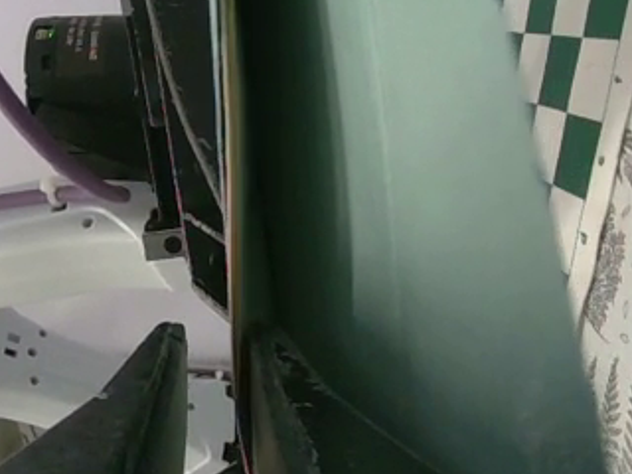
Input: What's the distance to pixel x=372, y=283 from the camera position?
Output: Maybe 113 mm.
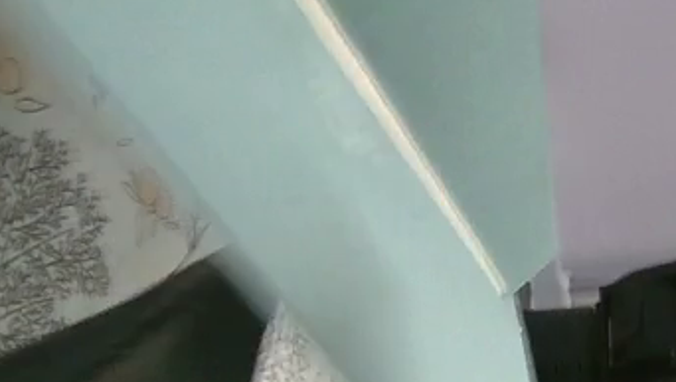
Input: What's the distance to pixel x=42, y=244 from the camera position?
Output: Maybe 197 mm.
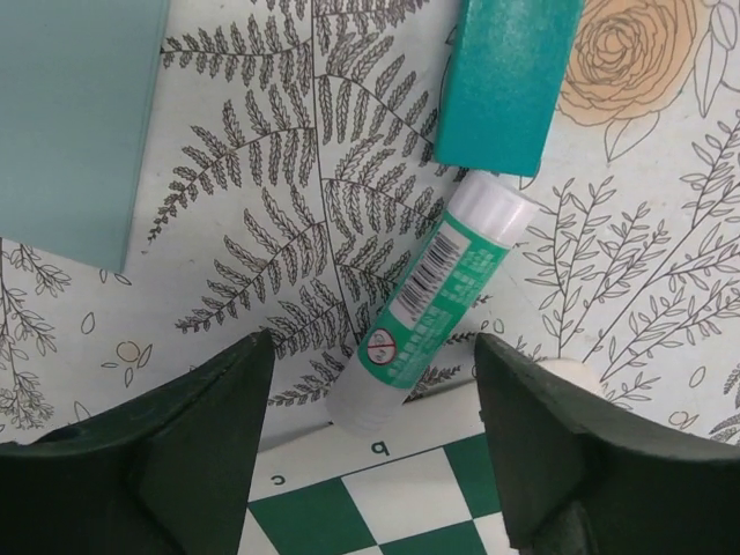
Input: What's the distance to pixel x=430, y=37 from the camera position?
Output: Maybe 118 mm.
